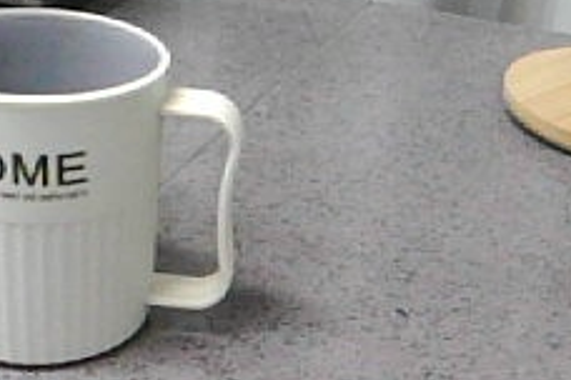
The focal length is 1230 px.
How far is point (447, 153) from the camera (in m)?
0.573
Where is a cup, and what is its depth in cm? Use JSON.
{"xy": [36, 108], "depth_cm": 35.1}
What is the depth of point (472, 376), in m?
0.416
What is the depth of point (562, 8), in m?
0.775
